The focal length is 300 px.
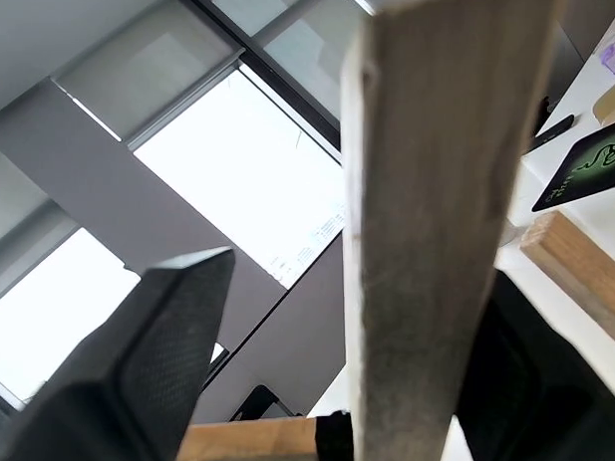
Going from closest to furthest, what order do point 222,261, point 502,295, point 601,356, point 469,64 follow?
point 469,64, point 502,295, point 222,261, point 601,356

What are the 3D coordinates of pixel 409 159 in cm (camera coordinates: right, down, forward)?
(1.6, -1.1, 4.7)

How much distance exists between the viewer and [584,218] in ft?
1.80

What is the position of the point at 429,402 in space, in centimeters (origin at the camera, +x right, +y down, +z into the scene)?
(2.7, 3.8, 6.5)

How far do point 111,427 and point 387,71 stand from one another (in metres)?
0.07

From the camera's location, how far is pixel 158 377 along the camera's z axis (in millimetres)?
59

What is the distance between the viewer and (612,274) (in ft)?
0.64

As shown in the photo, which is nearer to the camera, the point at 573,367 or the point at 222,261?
the point at 573,367

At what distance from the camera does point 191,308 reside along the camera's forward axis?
0.230ft

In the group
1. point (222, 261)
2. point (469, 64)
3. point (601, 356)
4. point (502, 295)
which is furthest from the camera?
point (601, 356)

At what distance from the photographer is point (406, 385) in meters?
0.06

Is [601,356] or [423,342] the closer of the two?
[423,342]

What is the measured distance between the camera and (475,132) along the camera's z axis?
4.5 cm

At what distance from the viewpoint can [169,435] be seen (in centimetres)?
6.3

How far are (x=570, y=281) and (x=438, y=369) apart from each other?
20.2 cm

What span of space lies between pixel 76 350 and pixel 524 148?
0.08m

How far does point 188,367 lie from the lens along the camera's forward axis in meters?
0.07

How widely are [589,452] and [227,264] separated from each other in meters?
0.09

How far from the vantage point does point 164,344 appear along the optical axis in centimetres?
6.1

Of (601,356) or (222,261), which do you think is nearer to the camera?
(222,261)

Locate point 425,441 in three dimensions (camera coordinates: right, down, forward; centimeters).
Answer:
(2.8, 5.1, 6.9)
